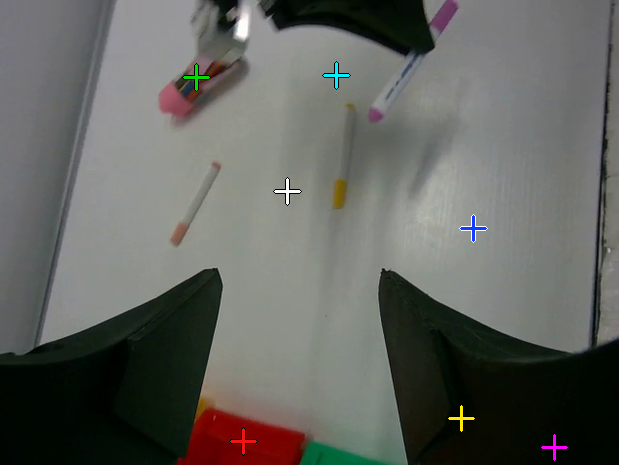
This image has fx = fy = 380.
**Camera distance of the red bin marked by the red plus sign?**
about 14.8 inches

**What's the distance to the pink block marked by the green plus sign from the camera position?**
about 19.2 inches

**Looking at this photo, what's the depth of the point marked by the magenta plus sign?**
about 1.9 inches

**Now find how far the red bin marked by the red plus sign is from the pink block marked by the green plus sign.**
about 17.0 inches

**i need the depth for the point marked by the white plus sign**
about 17.6 inches

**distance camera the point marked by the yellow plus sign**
about 2.7 inches

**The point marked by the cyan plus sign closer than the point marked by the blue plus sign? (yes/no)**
no

